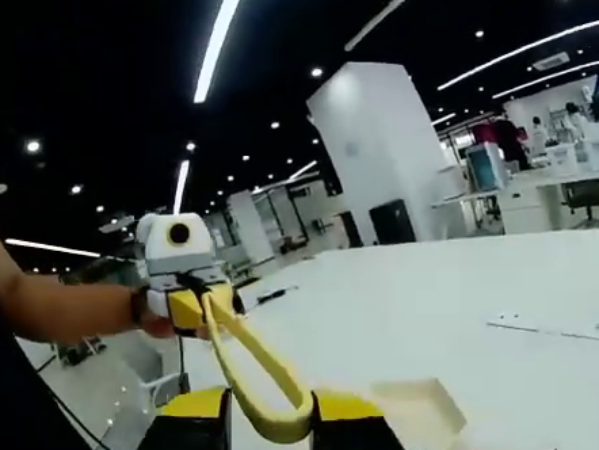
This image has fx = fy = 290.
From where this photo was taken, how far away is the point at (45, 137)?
Looks like 2.00 m.
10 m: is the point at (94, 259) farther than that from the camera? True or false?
False.
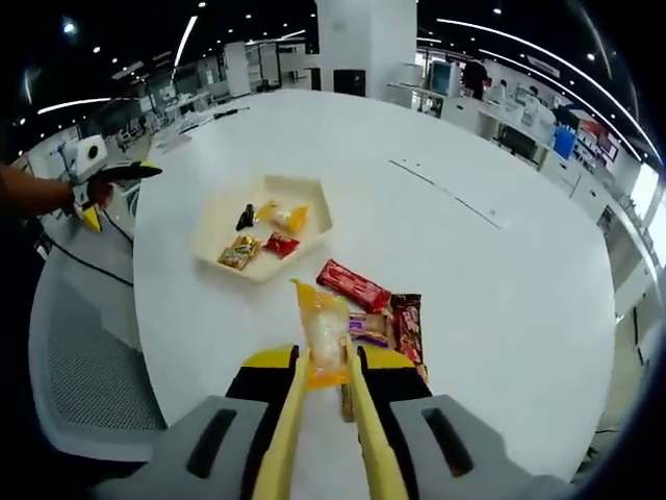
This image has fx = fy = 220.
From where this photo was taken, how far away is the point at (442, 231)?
Looks like 0.32 m.
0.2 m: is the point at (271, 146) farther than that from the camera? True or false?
True.
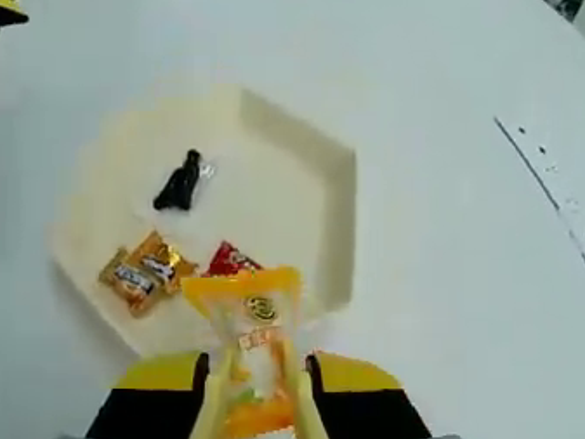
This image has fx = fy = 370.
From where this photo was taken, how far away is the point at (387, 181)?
Looks like 0.30 m.
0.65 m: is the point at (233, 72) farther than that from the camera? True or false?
False.
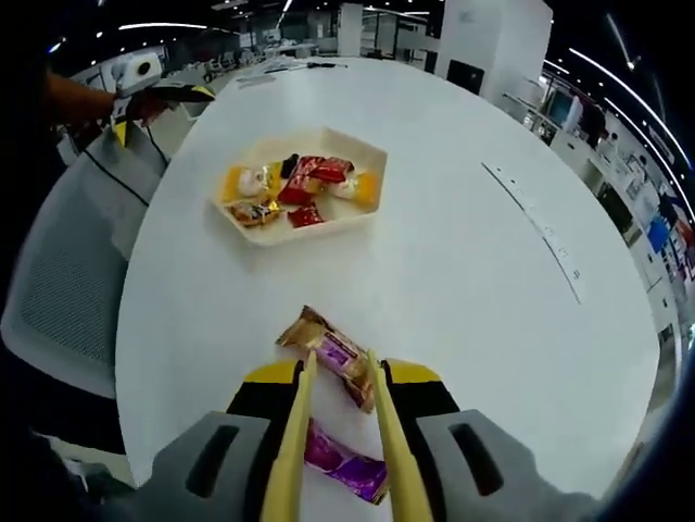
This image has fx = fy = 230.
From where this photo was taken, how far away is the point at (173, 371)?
Looks like 0.14 m.
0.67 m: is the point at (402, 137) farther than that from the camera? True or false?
False.
